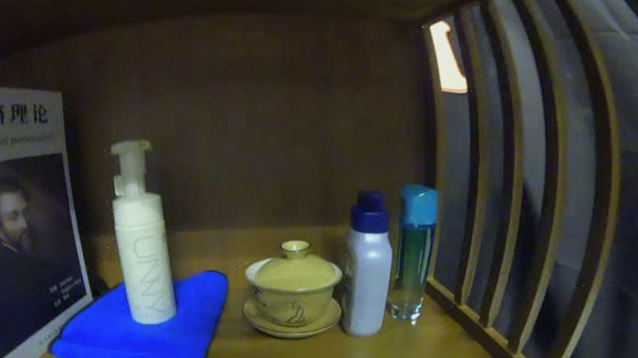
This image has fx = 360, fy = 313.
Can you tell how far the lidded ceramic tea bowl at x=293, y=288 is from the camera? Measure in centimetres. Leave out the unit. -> 26.5
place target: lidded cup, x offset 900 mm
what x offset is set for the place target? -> The x offset is set to 900 mm.
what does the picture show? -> A wooden shelf with slats on the right holds a book, a white pump bottle on a blue cloth, a lidded cup on a saucer, and two more bottles.
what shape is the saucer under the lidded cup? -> The saucer is round.
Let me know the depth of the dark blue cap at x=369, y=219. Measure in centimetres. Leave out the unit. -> 28.8
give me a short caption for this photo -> Bottles and lidded cup on a wooden shelf
